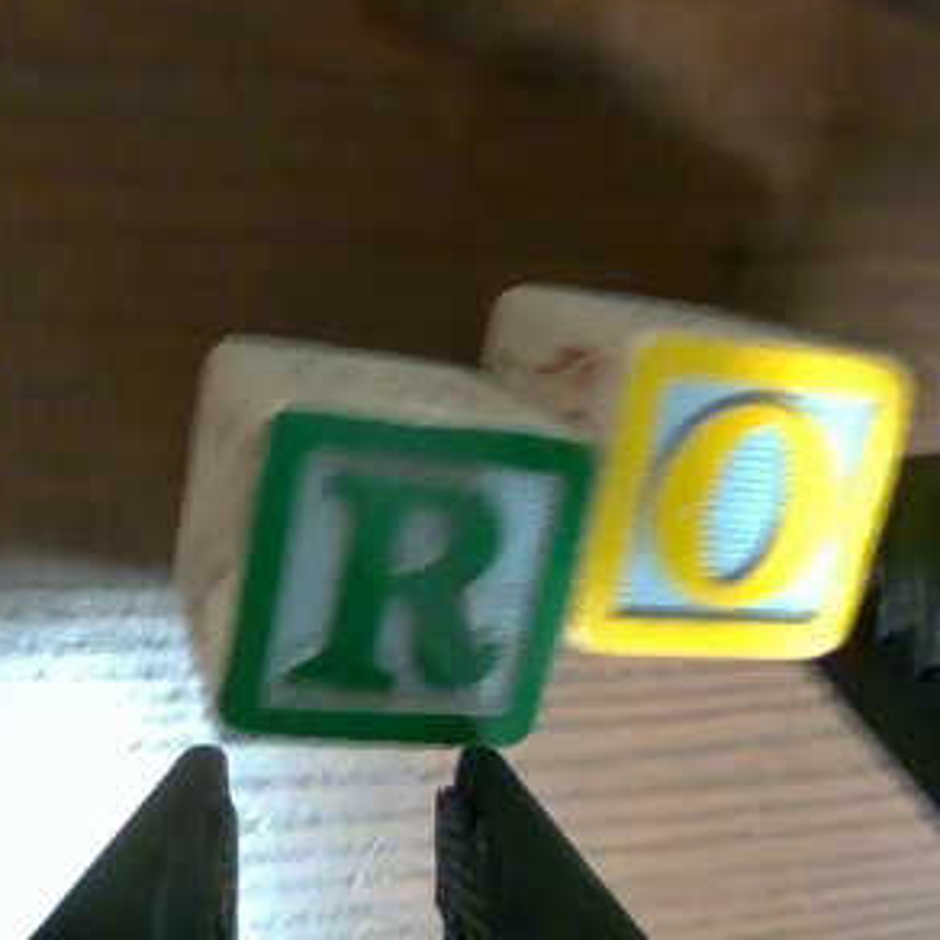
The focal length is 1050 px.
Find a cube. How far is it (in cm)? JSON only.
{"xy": [742, 416], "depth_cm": 9.3}
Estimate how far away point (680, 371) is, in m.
0.091
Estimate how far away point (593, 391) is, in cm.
9.4
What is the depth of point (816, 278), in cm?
12.6
